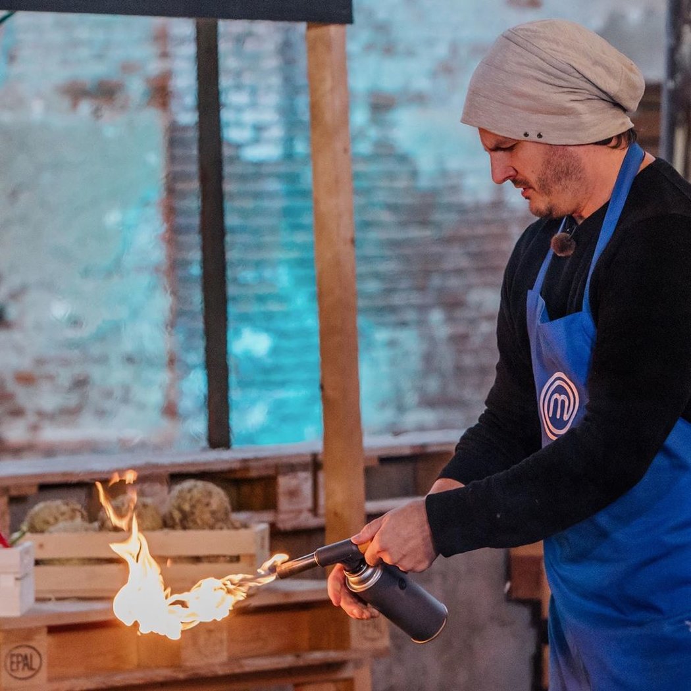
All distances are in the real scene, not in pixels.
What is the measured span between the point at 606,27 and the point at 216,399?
253 centimetres

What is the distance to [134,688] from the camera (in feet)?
18.4

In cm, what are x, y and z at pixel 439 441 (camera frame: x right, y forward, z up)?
(37, 726, -38)

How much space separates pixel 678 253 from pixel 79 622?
293 centimetres

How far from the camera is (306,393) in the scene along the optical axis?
7412 millimetres

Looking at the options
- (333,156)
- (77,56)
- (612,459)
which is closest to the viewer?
(612,459)

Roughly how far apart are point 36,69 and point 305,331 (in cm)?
150

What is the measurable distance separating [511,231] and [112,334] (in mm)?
1896

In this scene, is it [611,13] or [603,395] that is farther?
[611,13]

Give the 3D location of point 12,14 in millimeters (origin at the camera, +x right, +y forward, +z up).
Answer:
(-1242, 6805, 1235)

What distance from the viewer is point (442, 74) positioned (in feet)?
25.4

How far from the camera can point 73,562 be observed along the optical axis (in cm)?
574

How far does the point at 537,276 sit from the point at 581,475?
0.79 meters

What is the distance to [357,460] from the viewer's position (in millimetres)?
5924

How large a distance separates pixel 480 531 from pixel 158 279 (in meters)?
4.20

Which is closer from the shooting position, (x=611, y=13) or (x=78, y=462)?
(x=78, y=462)

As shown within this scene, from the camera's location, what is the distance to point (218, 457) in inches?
266

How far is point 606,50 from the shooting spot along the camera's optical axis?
10.8ft

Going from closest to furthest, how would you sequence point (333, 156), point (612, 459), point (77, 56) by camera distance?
point (612, 459) < point (333, 156) < point (77, 56)

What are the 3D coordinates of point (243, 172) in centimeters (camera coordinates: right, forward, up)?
(-41, 722, 69)

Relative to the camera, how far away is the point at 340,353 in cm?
581

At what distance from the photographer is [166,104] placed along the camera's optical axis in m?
7.07

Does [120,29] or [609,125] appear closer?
[609,125]
